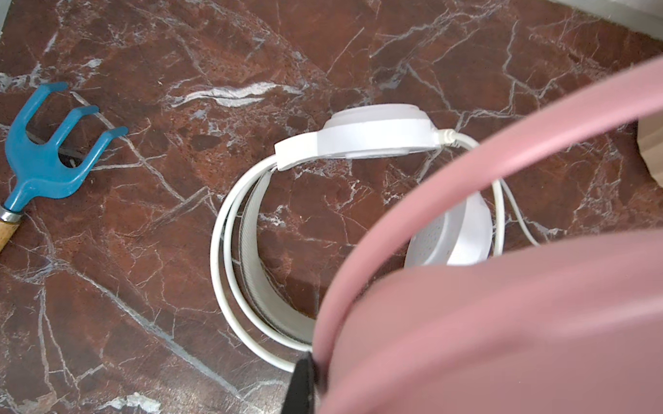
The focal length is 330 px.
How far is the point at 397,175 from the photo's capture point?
12.73 inches

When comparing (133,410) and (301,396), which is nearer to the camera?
(301,396)

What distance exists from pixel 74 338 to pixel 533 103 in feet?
1.61

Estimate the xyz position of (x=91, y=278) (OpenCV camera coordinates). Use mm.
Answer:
(-221, 61, 293)

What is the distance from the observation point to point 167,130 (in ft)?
0.98

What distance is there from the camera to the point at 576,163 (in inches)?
13.54

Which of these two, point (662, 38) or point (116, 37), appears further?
point (662, 38)

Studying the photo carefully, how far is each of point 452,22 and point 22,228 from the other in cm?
45.1

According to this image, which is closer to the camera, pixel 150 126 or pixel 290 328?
pixel 290 328

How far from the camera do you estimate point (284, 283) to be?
312 mm

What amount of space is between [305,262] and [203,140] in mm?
146

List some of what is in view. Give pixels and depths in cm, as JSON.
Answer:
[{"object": "blue hand rake", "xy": [51, 155], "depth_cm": 26.9}]

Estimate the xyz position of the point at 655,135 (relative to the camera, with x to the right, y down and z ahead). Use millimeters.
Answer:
(311, -65, 325)

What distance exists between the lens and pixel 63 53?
290 mm

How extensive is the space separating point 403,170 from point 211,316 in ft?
0.74

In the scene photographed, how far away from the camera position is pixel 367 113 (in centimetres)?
22.7

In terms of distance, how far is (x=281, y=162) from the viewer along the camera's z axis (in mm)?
257

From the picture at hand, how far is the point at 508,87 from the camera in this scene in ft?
1.10
